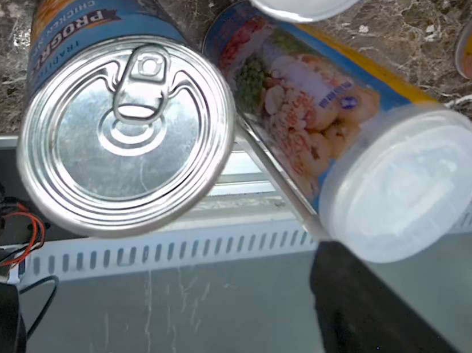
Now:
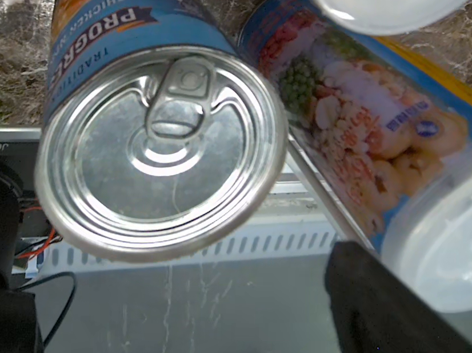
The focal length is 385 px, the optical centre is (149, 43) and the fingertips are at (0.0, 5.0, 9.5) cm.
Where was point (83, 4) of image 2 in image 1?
[58, 11]
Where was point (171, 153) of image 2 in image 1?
[137, 134]
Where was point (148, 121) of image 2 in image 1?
[115, 104]
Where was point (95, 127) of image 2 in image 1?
[69, 111]
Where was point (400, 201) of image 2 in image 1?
[330, 164]
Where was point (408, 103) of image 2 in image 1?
[336, 84]
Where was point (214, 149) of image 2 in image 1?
[174, 130]
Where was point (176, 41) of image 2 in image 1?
[136, 33]
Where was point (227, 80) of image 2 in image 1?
[180, 66]
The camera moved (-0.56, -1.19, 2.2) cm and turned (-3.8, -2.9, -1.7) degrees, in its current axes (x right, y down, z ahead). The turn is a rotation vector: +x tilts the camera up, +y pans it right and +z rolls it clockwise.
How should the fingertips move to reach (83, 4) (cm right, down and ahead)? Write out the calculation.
In image 1: (58, 11)
Lens distortion: small
Without the rotation = (58, 11) rotated by (3.8, 2.9, 1.7) degrees = (79, -17)
Disparity in y = -17 − 4 = -21 px
Pixels from centre = -17 − 43 = -60 px
Depth = (focal length × move down − pixels from centre × move ahead) ÷ disparity = (385 × (-1.19) − (-60) × 2.2) ÷ (-21) = (-458.15 − (-132)) ÷ (-21) = -326.15 ÷ (-21) = 15.5 cm
Right of the camera = (x − centre x) × depth ÷ focal length = (83 − 149) × 15.5 ÷ 385 = -2.7 cm
Down from the camera = (y − centre y) × depth ÷ focal length = (4 − 43) × 15.5 ÷ 385 = -1.6 cm
From the fingertips = (right, down, depth) − fingertips = (-2.7, -1.6, 15.5) − (0.0, 5.0, 9.5) = (-2.7, -6.6, 6.0) cm
Would closing now pinch that exact spot? no
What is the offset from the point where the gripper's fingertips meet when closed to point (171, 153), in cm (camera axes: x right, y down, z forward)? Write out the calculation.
In image 1: (137, 134)
Lens distortion: small
Without the rotation = (137, 134) rotated by (3.8, 2.9, 1.7) degrees = (154, 107)
Disparity in y = 107 − 153 = -46 px
Pixels from centre = 107 − 43 = 64 px
Depth = (focal length × move down − pixels from centre × move ahead) ÷ disparity = (385 × (-1.19) − 64 × 2.2) ÷ (-46) = (-458.15 − 140.8) ÷ (-46) = -598.95 ÷ (-46) = 13.0 cm
Right of the camera ≈ 0.7 cm
Down from the camera ≈ 3.5 cm
From the fingertips = (right, down, depth) − fingertips = (0.7, 3.5, 13.0) − (0.0, 5.0, 9.5) = (0.7, -1.5, 3.5) cm
Would closing now pinch that exact spot? no
